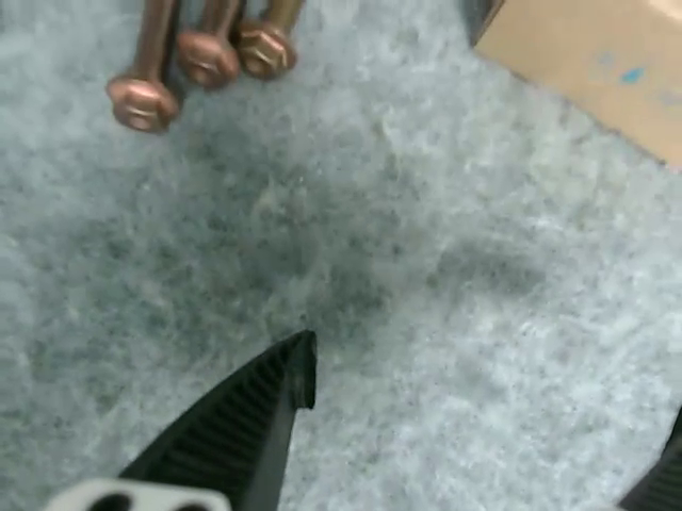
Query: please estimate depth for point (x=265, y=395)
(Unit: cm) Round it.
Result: 10
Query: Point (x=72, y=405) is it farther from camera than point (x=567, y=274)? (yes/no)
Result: no
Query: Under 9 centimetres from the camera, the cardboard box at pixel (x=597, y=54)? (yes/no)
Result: no
